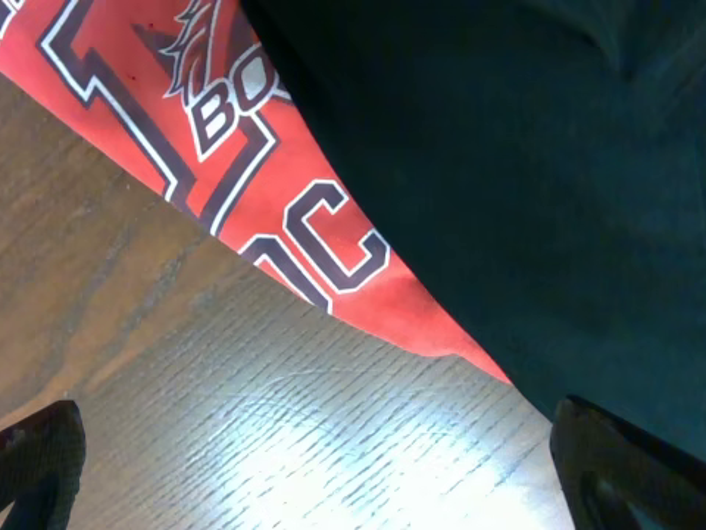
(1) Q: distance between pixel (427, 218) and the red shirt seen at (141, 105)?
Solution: 0.128m.
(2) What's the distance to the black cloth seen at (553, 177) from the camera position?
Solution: 0.209m.
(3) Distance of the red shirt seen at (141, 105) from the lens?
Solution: 0.190m.
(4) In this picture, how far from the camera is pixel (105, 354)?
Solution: 0.209m.
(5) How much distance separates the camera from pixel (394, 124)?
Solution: 0.200m.
